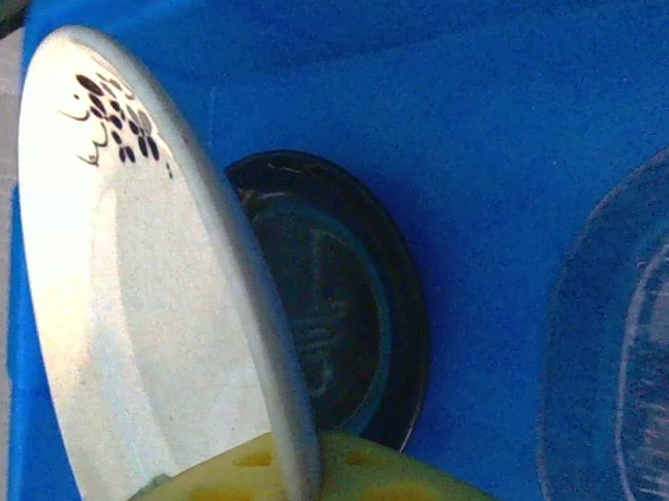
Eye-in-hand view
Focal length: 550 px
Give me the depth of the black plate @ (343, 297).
8 inches.
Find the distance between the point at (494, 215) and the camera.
7 inches.
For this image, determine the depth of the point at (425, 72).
8 inches.
